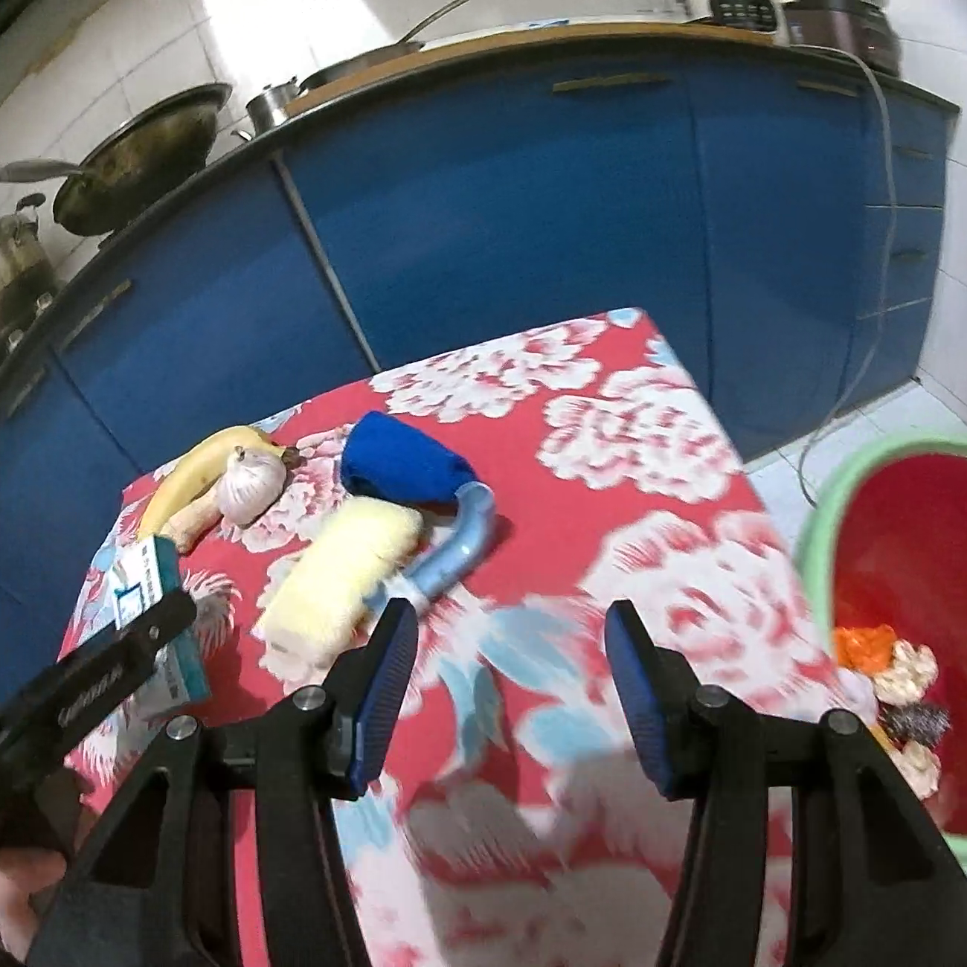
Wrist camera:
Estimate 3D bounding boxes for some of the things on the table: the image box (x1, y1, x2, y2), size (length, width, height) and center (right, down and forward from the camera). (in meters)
- yellow sponge brush: [254, 496, 423, 669]; [0.091, 0.047, 0.025]; [-0.068, 0.047, 0.204] m

